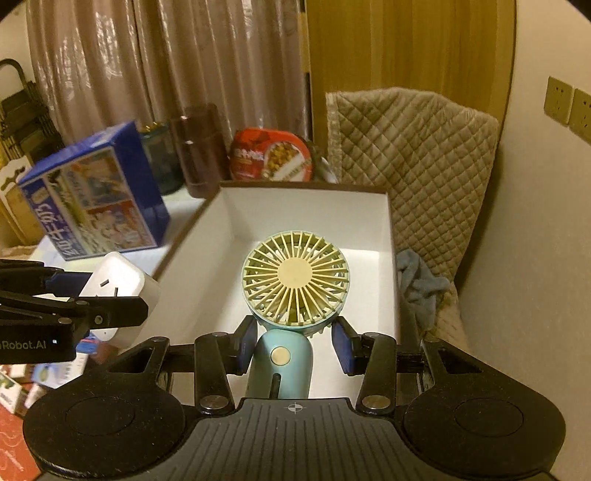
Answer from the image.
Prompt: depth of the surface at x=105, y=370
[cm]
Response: Roughly 6.0 centimetres

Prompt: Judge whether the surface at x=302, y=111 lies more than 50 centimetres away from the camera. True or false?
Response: True

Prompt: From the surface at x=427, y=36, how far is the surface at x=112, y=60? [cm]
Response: Roughly 159.7 centimetres

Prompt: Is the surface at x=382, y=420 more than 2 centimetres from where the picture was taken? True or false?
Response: True

